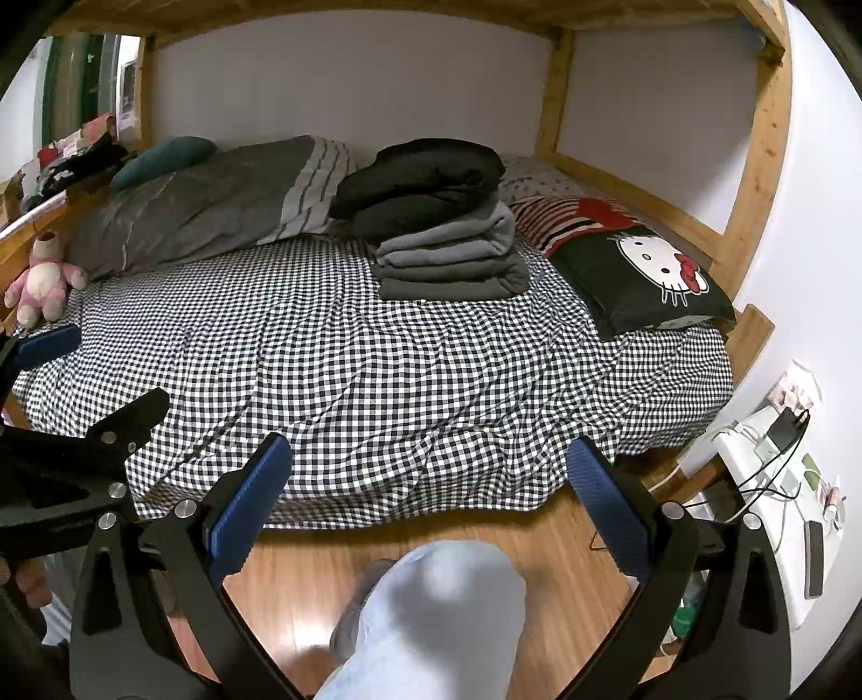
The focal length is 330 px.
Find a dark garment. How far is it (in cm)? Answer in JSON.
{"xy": [492, 278], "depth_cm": 61.2}
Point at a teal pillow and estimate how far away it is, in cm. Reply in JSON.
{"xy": [181, 152], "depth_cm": 76.2}
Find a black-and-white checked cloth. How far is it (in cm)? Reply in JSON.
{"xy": [405, 409], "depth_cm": 45.8}
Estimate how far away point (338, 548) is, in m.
0.668
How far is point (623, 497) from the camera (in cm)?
7.7
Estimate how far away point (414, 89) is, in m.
1.132
